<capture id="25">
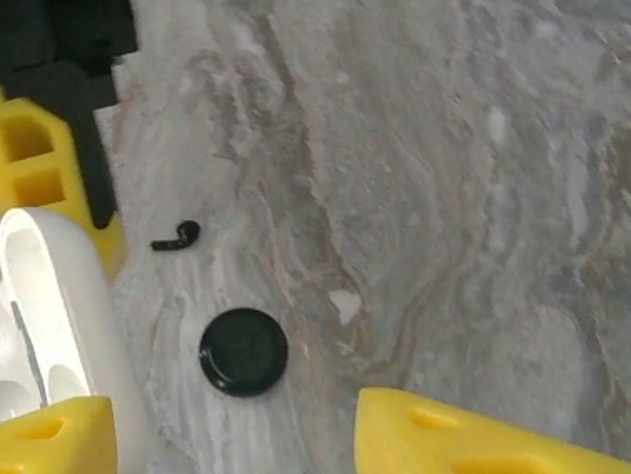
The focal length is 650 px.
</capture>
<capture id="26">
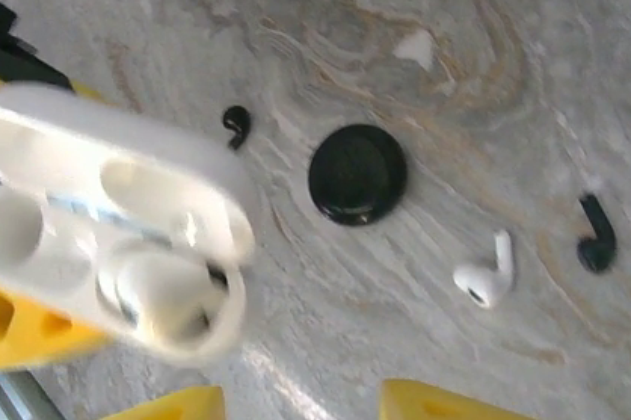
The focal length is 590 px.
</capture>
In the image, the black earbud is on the right.
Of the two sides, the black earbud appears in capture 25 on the left.
